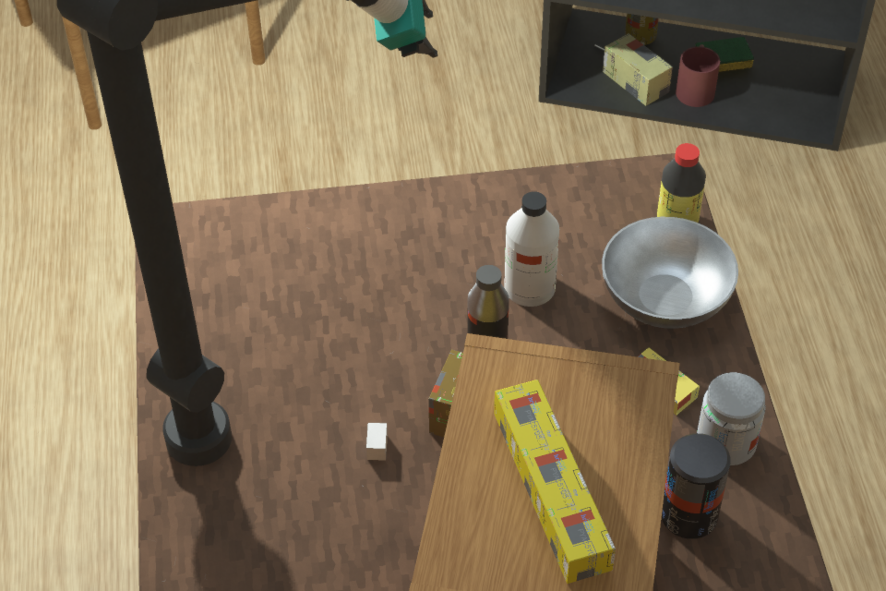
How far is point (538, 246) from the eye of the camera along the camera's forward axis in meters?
2.001

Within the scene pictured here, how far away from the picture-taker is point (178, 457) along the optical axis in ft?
6.310

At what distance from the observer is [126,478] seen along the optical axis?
2.824 metres

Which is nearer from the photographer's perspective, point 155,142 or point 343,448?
point 155,142

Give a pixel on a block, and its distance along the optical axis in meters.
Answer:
(377, 441), 1.923 meters

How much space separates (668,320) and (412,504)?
15.40 inches

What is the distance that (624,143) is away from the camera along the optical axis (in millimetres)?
3343

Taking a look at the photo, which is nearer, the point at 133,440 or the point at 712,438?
the point at 712,438

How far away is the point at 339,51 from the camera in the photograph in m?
3.532

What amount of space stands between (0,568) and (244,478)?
0.965m

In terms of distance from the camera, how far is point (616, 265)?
82.50 inches

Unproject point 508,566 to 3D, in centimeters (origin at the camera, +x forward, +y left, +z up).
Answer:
(147.9, -6.0, -24.5)

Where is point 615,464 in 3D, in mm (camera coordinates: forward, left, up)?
(1550, -163, -160)

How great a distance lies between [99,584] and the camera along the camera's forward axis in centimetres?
269.0

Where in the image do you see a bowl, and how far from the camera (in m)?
[669, 271], 2.116 m

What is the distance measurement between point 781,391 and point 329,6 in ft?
4.506

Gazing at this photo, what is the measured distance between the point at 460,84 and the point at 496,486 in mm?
2026

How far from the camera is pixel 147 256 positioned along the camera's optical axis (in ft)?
5.479

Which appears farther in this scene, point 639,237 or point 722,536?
point 639,237
